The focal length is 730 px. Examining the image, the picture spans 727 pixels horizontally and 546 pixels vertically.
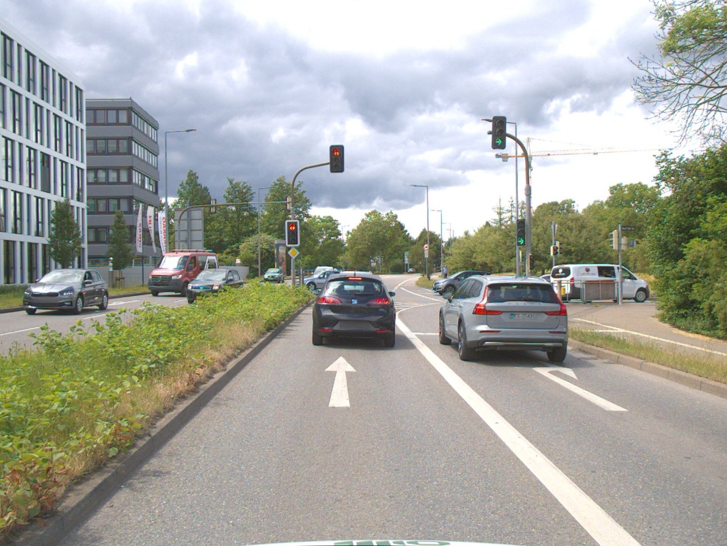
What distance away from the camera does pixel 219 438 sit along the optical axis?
6931 mm

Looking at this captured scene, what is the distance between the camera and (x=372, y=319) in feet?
47.3

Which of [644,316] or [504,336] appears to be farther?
[644,316]

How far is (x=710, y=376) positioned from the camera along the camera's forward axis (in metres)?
10.2

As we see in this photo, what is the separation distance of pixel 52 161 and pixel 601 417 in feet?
198

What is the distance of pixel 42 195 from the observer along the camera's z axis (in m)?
58.2

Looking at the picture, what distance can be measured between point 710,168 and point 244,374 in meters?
17.5

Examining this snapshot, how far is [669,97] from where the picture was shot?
20.3 m

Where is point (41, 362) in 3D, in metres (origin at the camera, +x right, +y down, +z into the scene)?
(-3.52, 0.93, 7.97)

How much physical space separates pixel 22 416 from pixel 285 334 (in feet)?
41.0

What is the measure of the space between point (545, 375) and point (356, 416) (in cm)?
442

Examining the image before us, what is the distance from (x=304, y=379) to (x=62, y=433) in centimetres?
535

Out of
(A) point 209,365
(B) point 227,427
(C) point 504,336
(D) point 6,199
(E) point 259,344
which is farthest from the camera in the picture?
(D) point 6,199

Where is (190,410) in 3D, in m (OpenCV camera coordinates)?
(-1.77, 1.34, 7.49)

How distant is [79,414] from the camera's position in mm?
5385

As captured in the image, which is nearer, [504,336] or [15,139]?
[504,336]

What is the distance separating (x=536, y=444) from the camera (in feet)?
22.3

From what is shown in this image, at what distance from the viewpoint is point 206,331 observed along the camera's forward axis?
12.1 metres

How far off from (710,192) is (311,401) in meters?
17.8

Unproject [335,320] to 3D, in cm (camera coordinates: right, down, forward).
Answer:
(-56, 88, 1444)

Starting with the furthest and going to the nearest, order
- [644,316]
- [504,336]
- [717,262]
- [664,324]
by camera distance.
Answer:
[644,316], [664,324], [717,262], [504,336]

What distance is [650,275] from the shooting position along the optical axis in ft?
85.4

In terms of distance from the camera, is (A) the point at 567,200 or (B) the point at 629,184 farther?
(B) the point at 629,184
